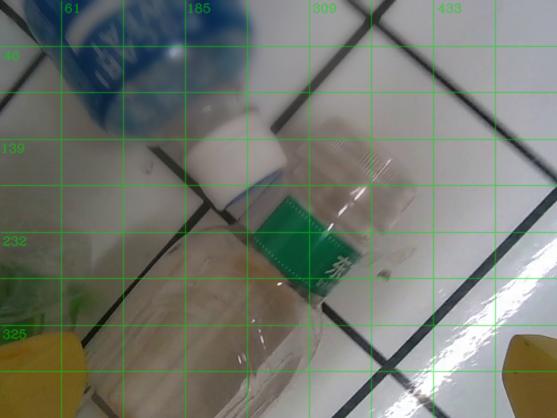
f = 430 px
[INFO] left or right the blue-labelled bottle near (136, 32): Left
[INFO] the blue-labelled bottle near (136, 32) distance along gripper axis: 5.7 cm
